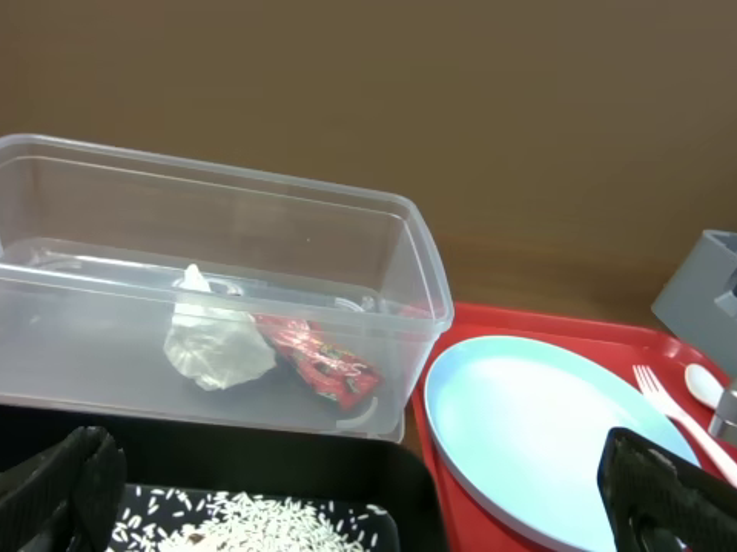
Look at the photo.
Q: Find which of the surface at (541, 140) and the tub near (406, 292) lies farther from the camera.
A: the surface at (541, 140)
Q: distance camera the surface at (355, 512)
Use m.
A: 0.271 meters
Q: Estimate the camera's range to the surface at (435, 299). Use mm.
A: 295 millimeters
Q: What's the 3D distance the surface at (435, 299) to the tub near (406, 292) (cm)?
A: 6.6 centimeters
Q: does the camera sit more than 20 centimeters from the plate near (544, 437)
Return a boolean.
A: true
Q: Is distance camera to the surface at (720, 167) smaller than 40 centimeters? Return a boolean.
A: false
